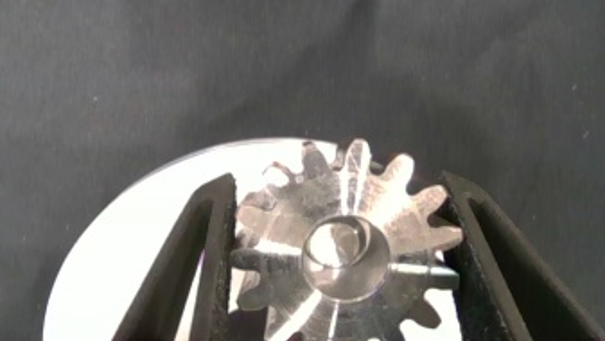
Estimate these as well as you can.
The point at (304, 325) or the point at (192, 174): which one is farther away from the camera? point at (192, 174)
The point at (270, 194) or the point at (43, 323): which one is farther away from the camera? point at (43, 323)
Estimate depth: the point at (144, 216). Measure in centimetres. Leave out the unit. 15.3
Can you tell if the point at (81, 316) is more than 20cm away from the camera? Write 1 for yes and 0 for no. 0
